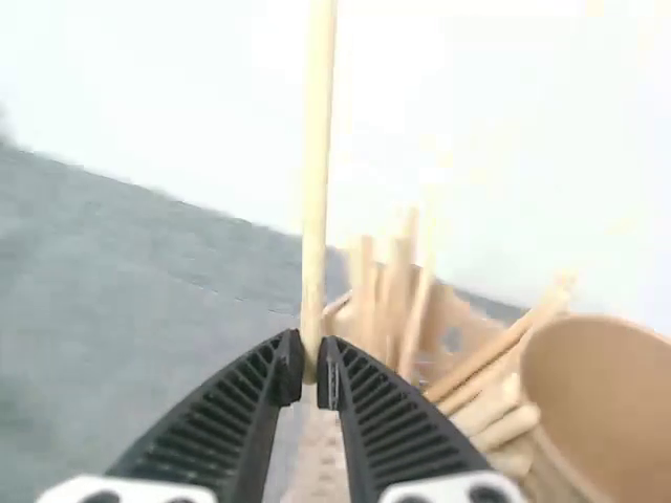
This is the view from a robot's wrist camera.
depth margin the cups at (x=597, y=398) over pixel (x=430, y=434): 0.095 m
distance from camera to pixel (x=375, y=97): 0.403 m
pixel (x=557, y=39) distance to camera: 0.341 m
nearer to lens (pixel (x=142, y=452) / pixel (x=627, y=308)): Pixel (x=142, y=452)
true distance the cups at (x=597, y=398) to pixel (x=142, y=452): 0.169 m
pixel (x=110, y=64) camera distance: 0.450 m
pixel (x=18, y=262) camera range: 0.374 m
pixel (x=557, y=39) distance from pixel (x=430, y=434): 0.342 m
